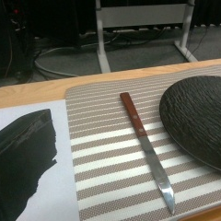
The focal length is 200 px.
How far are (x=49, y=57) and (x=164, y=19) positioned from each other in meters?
1.046

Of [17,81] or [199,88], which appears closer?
[199,88]

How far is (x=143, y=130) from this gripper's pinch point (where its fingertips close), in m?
0.179

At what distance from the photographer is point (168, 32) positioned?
6.950 ft

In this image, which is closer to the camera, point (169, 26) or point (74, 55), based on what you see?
point (74, 55)

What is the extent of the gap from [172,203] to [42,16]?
5.687ft

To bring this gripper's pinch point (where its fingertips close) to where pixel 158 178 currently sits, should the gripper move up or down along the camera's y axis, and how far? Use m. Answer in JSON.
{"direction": "down", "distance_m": 0.075}

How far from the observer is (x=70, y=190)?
0.783 feet

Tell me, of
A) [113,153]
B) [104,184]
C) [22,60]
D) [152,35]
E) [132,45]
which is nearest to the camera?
[104,184]

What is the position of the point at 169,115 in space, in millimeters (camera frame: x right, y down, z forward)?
(89, 8, 292)

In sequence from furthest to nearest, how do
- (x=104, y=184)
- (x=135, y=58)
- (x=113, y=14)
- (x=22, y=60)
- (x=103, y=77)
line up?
(x=135, y=58), (x=113, y=14), (x=22, y=60), (x=103, y=77), (x=104, y=184)

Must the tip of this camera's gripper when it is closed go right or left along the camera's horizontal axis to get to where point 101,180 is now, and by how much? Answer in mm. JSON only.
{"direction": "left", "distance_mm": 33}

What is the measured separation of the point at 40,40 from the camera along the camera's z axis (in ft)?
6.789

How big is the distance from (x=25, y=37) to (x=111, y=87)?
4.816ft

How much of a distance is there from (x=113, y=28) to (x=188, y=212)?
2.092 metres

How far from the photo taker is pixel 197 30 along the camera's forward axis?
6.993 ft

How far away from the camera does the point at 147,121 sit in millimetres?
311

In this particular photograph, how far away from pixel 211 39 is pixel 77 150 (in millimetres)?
2162

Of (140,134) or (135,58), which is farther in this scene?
(135,58)

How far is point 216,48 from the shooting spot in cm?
181.7

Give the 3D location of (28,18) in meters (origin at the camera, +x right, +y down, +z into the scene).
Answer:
(-0.651, -0.740, 1.691)

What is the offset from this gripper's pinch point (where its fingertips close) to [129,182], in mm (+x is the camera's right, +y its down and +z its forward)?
(0, 80, 128)

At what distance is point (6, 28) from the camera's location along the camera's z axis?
1212mm

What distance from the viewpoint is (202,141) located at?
0.862ft

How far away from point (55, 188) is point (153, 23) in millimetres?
1715

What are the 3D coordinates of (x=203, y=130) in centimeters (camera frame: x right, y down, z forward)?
(13.7, 2.9, 27.9)

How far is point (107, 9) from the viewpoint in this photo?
1550 millimetres
